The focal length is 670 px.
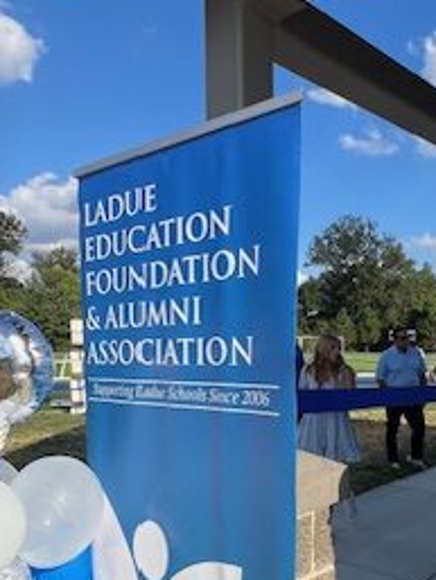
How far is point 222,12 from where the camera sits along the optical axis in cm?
287

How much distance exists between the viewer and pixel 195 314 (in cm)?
165

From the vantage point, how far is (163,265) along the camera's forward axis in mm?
1771

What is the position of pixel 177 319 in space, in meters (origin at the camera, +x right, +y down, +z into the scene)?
(-0.10, 0.08, 1.71)

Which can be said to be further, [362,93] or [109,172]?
[362,93]

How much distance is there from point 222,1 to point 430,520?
14.9 ft

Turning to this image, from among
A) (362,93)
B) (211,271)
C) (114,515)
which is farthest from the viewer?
(362,93)

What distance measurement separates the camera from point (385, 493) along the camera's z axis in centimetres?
656

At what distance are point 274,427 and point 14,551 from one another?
32.3 inches

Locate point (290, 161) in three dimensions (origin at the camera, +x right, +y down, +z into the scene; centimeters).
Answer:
(15, -26, 146)

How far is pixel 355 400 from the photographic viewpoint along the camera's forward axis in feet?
8.75

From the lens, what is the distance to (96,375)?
2.03 metres

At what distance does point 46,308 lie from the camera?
50.3 meters

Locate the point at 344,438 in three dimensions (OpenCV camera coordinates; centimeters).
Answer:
(117, 140, 603)

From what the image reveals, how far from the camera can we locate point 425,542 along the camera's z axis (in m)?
4.98

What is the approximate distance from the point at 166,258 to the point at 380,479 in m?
6.30

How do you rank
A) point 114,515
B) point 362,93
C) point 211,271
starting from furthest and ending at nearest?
point 362,93 > point 114,515 > point 211,271

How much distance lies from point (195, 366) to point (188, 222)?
0.36 meters

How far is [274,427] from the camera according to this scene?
1.45m

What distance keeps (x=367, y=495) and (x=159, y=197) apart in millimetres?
5507

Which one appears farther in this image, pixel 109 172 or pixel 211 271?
pixel 109 172

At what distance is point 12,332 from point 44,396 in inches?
12.7
